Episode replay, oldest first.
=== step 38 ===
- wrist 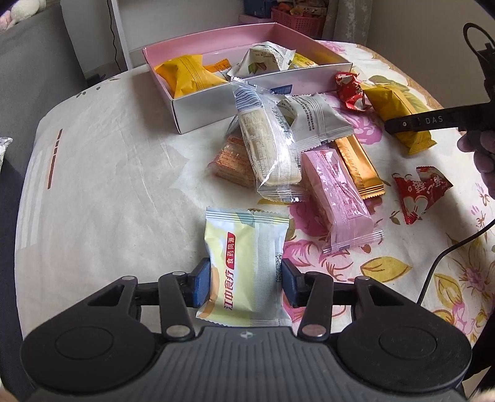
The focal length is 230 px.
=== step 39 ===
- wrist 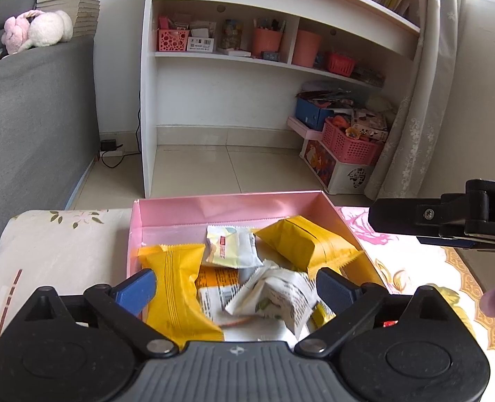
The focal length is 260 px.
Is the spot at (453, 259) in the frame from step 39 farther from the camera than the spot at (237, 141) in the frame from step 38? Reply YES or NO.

YES

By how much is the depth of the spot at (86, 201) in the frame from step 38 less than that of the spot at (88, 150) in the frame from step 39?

61.8 centimetres

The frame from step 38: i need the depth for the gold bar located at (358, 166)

20.0 centimetres

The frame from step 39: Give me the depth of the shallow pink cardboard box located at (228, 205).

32.6 centimetres

